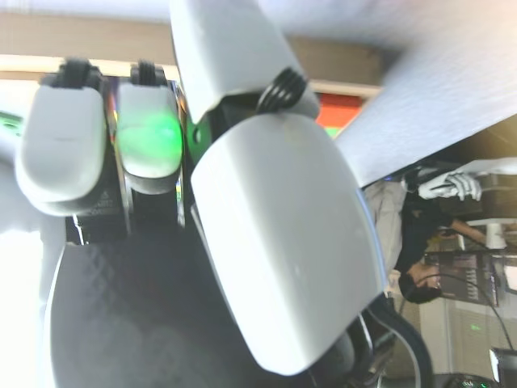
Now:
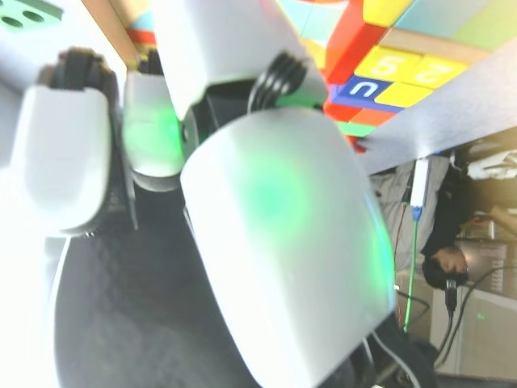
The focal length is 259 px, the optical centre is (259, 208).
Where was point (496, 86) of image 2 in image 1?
[370, 146]
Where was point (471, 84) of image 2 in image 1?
[352, 146]
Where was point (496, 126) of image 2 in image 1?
[393, 167]
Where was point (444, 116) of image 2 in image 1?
[350, 165]
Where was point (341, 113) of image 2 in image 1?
hidden
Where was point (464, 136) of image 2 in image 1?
[376, 175]
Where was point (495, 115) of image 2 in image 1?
[386, 161]
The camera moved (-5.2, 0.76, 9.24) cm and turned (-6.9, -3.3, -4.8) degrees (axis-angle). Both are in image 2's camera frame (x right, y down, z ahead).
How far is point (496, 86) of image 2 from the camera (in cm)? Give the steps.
Match in image 1: (370, 146)
Lens distortion: too large to triangulate
Depth by eye ~ 23.5 cm
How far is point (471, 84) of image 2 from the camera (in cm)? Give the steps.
Match in image 1: (352, 146)
Lens distortion: too large to triangulate
Depth by eye ~ 23.8 cm
